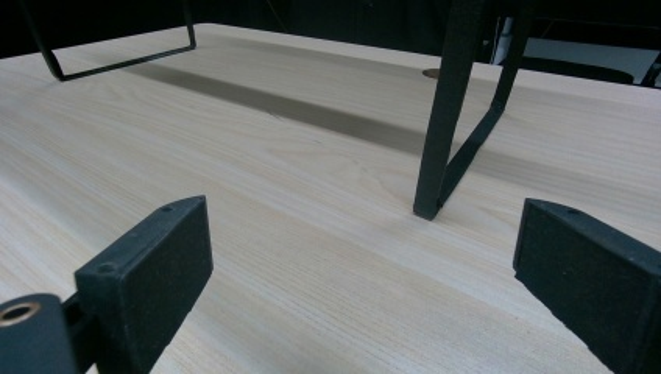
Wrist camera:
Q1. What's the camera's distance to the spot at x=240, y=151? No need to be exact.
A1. Depth: 200 mm.

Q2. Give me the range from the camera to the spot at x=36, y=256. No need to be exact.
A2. The depth is 130 mm.

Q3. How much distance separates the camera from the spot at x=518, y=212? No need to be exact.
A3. About 156 mm from the camera.

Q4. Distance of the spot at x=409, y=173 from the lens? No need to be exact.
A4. About 183 mm.

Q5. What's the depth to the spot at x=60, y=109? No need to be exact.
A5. 250 mm or so.

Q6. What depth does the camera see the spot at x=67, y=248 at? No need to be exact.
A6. 133 mm or so.

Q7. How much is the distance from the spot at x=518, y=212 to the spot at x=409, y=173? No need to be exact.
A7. ~55 mm

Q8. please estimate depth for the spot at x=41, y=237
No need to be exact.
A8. Depth: 138 mm.

